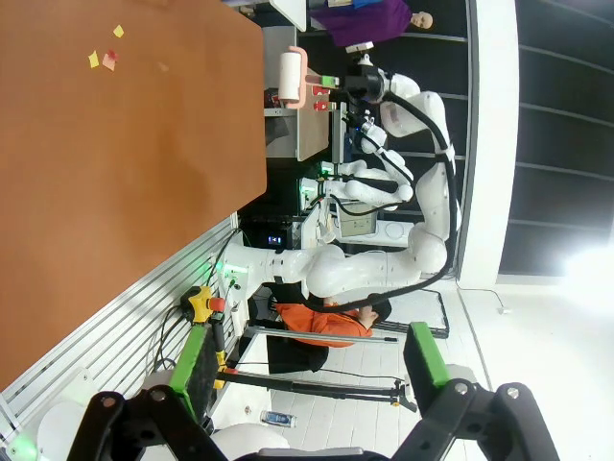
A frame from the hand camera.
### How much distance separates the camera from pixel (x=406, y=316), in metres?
3.794m

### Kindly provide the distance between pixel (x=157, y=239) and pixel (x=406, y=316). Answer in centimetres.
360.0cm

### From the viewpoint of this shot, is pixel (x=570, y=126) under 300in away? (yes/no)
yes

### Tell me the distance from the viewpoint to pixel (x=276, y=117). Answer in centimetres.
249.9cm

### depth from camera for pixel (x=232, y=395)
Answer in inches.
41.8in

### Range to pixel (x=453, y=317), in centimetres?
377.0cm

